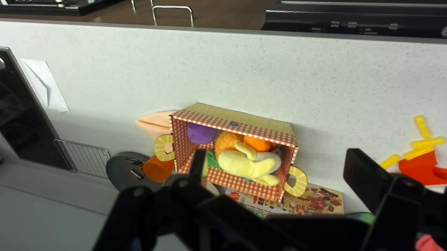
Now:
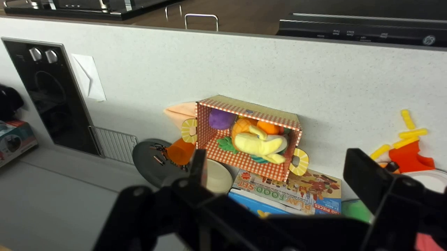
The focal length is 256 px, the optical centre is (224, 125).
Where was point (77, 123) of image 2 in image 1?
[41, 136]
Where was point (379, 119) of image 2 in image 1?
[388, 127]
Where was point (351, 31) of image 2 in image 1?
[353, 22]
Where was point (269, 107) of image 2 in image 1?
[257, 115]
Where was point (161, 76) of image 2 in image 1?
[129, 83]
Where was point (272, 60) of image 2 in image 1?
[258, 61]
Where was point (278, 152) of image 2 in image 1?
[270, 173]
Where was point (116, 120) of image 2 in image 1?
[84, 133]
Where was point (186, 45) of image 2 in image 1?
[154, 46]
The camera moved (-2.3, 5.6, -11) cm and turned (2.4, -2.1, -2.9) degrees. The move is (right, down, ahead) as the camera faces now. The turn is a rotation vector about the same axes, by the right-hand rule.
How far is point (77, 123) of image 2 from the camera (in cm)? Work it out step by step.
Same point in image 1: (41, 136)
Lens distortion: small
Without the rotation = (41, 136) rotated by (-2.4, 2.1, 2.9) degrees = (54, 138)
Shift in x = 54 - 77 = -23 px
Pixels from centre = 54 - 224 = -170 px
Depth = (focal length * move right - pixels from centre * move ahead) / shift = (256 * (-2.3) - (-170) * (-11)) / (-23) = (-588.8 - 1870) / (-23) = -2458.8 / (-23) = 106.9 cm
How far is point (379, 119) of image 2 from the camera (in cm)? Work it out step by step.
Same point in image 1: (388, 127)
Lens distortion: small
Without the rotation = (388, 127) rotated by (-2.4, 2.1, 2.9) degrees = (401, 147)
Shift in y = 147 - 119 = 28 px
Pixels from centre = 147 - 125 = 22 px
Depth = (focal length * move down - pixels from centre * move ahead) / shift = (256 * 5.6 - 22 * (-11)) / 28 = (1433.6 - (-242)) / 28 = 1675.6 / 28 = 59.8 cm
